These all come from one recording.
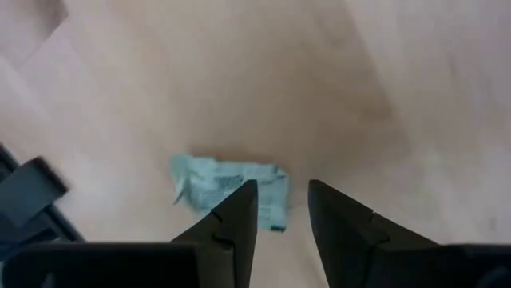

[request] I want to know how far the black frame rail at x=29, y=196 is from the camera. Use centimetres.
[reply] 15.1 centimetres or so.
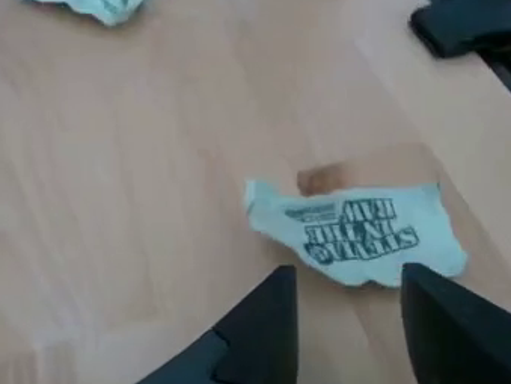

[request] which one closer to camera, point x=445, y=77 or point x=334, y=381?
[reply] The closer one is point x=334, y=381.
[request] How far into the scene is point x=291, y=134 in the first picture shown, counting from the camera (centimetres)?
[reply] Roughly 11.6 centimetres.
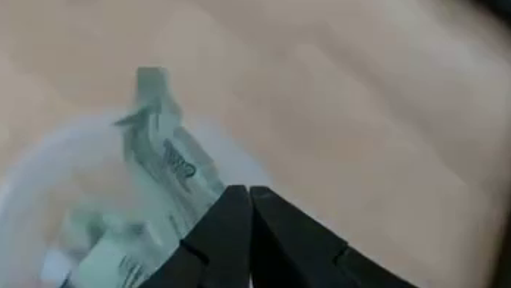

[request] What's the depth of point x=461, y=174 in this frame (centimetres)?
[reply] About 31.7 centimetres.
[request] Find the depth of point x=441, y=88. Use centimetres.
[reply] It's 34.2 centimetres away.
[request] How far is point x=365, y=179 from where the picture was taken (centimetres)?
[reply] Point x=365, y=179 sits about 28.4 centimetres away.
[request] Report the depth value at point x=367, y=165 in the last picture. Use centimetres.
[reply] About 28.9 centimetres.
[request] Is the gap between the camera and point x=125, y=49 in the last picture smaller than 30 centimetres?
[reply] Yes.
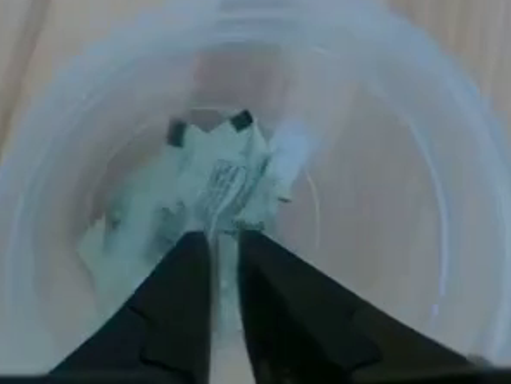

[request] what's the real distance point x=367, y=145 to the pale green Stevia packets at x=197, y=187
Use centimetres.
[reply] 5.4 centimetres
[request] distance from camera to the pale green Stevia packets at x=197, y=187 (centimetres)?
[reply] 14.2 centimetres, roughly.
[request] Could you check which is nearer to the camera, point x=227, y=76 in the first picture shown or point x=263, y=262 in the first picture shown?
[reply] Point x=227, y=76 in the first picture shown is in front.
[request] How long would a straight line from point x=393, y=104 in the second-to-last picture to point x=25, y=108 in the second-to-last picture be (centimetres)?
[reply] Straight line: 22.2 centimetres.
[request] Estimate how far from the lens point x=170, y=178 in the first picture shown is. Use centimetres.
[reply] It's roughly 14.0 centimetres from the lens.
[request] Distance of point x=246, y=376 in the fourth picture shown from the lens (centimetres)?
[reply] 16.1 centimetres or so.
